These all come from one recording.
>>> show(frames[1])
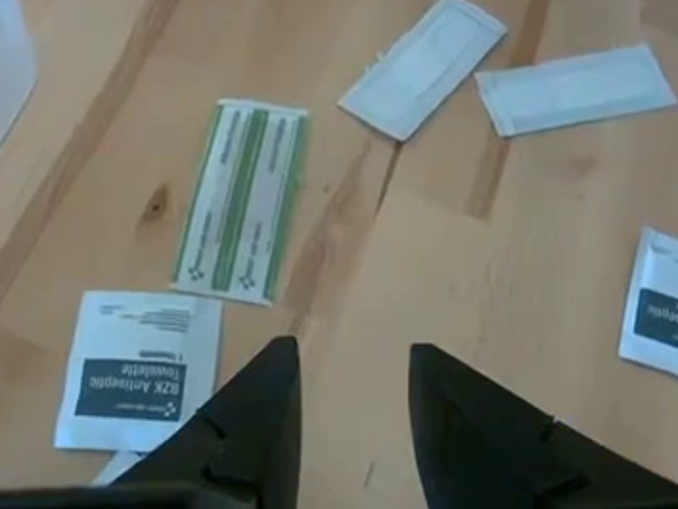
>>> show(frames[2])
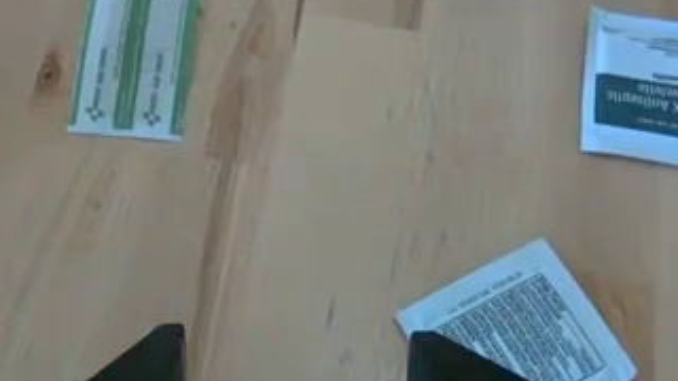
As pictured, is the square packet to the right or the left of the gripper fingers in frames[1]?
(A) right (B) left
B
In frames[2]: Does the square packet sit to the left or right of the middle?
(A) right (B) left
A
